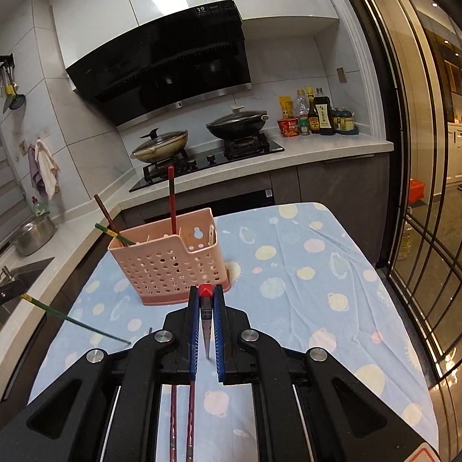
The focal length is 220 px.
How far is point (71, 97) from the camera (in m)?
0.82
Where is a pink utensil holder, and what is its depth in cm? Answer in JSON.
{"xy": [165, 263], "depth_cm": 35.9}
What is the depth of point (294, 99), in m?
1.11
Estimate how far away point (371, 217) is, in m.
0.90
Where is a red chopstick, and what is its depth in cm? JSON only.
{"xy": [170, 169], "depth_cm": 28.0}
